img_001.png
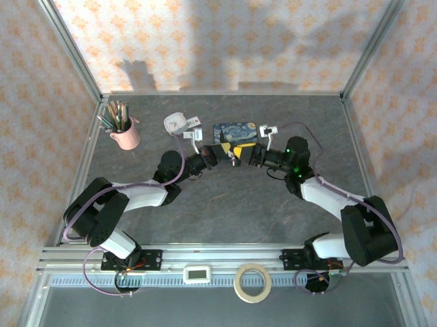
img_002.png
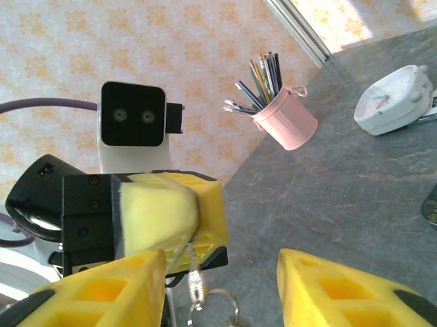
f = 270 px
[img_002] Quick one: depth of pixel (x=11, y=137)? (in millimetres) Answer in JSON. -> {"estimate_mm": 631}
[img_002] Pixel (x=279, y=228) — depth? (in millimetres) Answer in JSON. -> {"estimate_mm": 440}
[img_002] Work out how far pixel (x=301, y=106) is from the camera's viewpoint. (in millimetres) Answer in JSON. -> {"estimate_mm": 538}
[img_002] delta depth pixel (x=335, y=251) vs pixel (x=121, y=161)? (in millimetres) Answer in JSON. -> {"estimate_mm": 152}
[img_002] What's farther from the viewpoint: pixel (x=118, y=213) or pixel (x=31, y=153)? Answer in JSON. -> {"estimate": "pixel (x=31, y=153)"}
